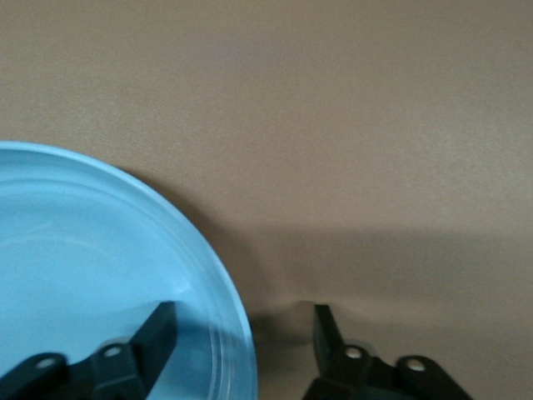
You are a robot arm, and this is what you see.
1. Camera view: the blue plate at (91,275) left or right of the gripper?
left
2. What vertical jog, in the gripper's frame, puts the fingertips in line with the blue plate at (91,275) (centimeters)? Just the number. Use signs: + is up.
2.8
